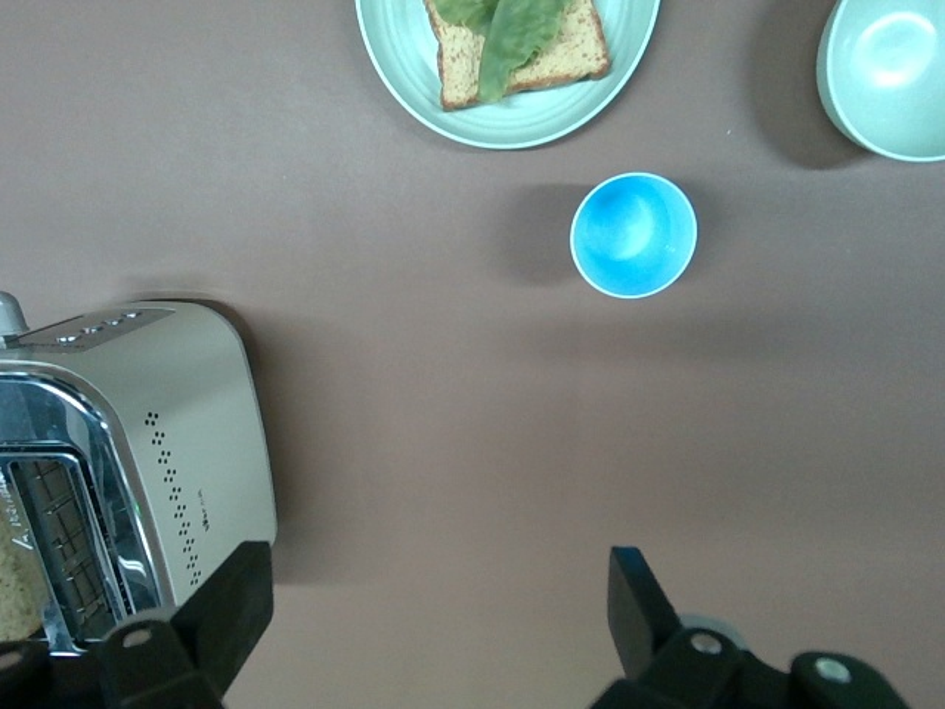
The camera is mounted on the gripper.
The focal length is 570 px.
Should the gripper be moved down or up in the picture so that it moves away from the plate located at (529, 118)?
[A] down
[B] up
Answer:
A
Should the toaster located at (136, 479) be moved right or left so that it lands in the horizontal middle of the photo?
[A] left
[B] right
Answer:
B
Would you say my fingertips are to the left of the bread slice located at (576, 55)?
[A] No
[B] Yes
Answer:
B
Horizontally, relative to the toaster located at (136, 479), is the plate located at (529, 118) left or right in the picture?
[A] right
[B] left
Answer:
A
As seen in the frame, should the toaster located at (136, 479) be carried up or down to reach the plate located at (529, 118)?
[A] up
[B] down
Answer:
A
